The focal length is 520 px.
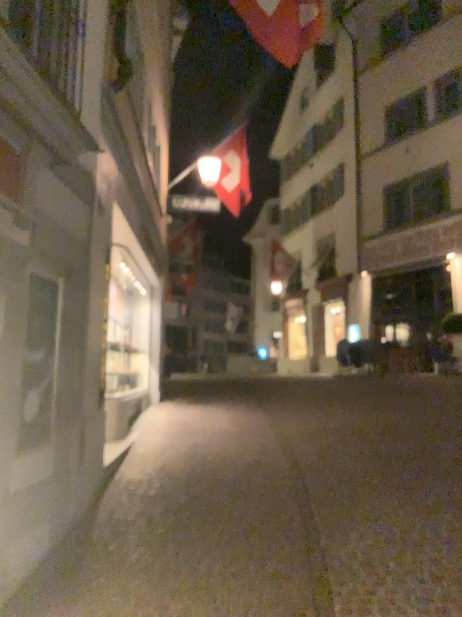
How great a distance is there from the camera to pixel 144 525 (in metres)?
3.78

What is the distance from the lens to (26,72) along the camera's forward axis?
8.18ft

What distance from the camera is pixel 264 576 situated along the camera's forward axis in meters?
3.16

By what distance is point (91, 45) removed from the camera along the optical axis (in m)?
3.77

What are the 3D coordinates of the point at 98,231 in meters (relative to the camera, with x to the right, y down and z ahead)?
(-1.05, -0.56, 4.17)

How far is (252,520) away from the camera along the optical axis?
12.9 ft

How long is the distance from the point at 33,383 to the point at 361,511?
2714 millimetres

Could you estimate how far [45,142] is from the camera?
286cm

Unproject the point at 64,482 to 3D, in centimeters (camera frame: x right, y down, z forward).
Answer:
(-113, 123, 357)

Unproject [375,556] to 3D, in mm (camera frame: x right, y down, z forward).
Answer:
(942, 1650, 3383)

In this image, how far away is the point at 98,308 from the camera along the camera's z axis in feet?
14.0

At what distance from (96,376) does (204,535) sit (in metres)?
1.49

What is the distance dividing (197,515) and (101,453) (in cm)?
101

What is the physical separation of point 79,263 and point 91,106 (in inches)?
45.0

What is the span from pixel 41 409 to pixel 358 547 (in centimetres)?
228

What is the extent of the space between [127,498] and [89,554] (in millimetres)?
965

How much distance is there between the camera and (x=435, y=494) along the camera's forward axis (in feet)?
14.4

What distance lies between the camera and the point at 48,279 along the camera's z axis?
3.22 meters
